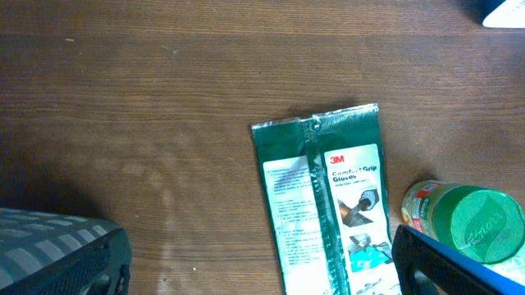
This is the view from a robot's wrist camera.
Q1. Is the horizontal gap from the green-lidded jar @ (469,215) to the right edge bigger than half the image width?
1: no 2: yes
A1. 1

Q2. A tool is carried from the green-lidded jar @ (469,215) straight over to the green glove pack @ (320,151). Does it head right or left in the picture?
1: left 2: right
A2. 1

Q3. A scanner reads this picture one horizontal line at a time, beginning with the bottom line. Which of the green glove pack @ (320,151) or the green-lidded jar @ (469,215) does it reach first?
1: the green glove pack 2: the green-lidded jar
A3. 2

